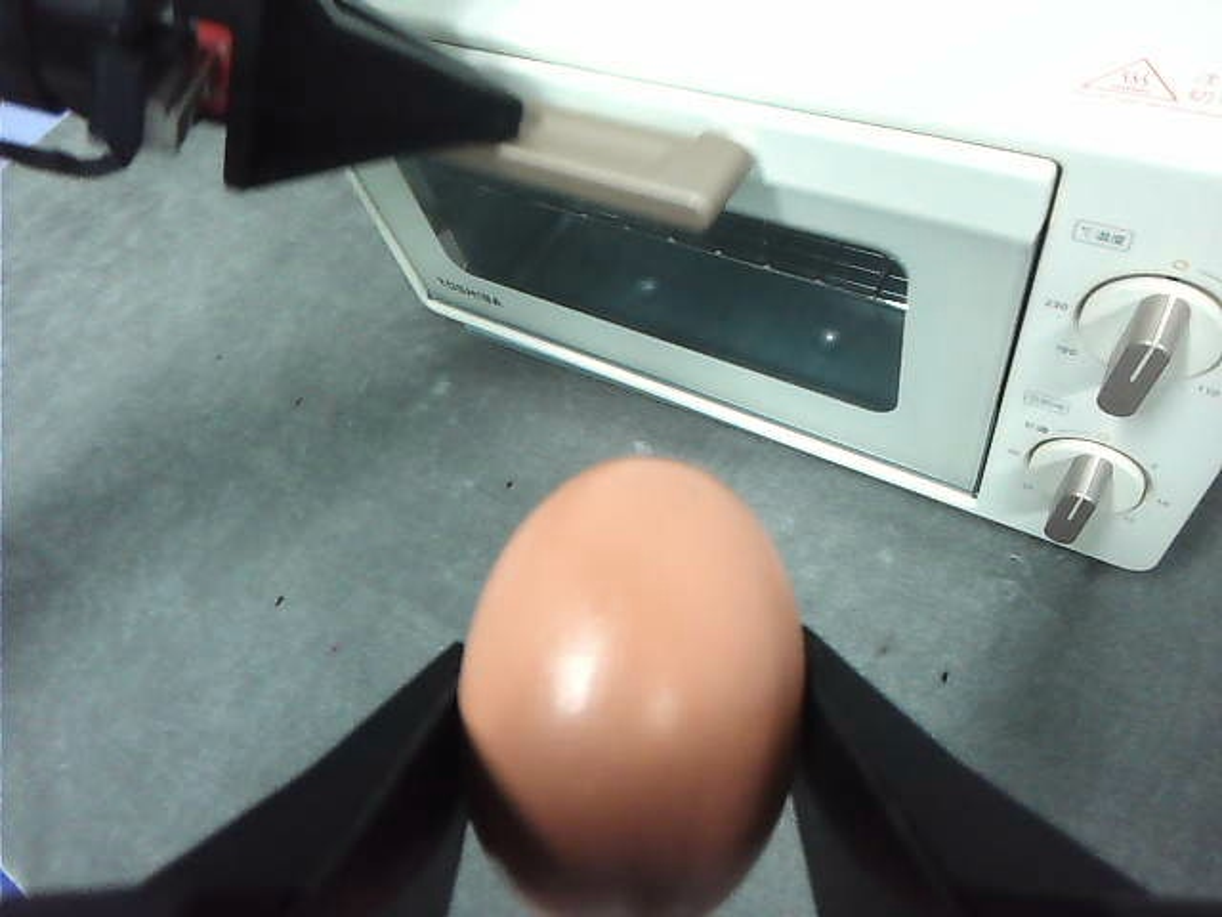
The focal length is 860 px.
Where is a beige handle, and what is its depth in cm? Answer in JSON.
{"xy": [673, 180], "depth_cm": 24.1}
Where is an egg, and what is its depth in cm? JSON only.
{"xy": [634, 677], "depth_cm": 8.8}
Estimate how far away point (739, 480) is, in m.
0.40
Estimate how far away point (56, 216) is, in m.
0.64
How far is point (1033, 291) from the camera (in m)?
0.24
